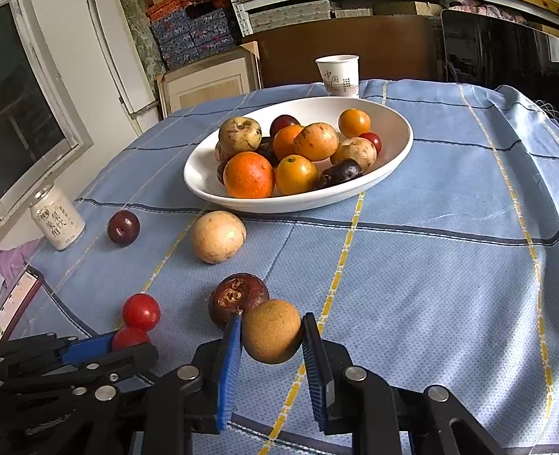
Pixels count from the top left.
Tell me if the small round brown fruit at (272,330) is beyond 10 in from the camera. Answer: no
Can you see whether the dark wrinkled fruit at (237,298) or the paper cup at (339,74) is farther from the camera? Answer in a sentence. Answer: Comparing how far the dark wrinkled fruit at (237,298) and the paper cup at (339,74) are from the camera, the farther is the paper cup.
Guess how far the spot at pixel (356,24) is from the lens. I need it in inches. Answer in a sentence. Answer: The camera sees the spot at pixel (356,24) at a depth of 37.2 in.
